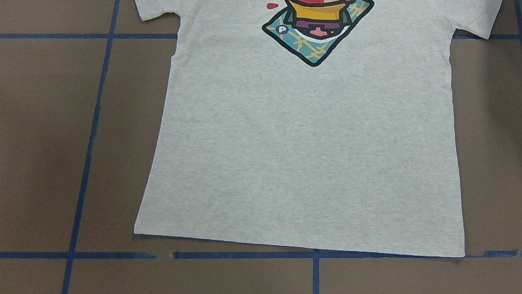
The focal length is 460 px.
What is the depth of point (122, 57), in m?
0.882
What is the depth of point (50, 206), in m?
0.781
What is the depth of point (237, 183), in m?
0.791
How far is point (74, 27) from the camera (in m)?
0.900
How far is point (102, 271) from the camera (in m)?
0.742
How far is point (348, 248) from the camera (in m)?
0.760
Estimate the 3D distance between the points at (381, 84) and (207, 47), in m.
0.339
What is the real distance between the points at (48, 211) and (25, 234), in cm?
4.8
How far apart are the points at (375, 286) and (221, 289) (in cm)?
24.7
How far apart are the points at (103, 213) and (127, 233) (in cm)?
5.8
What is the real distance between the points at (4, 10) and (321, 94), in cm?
64.9
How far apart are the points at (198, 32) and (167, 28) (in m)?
0.065
